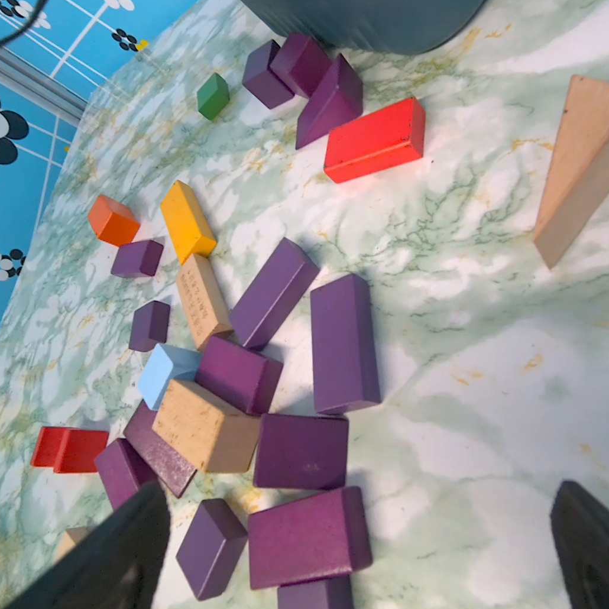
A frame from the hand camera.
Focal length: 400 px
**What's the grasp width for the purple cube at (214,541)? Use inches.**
1.2 in

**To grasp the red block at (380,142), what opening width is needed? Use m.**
0.032 m

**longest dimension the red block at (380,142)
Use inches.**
2.4 in

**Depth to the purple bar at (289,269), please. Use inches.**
9.0 in

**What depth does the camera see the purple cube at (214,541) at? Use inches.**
7.6 in

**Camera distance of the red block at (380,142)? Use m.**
0.218 m

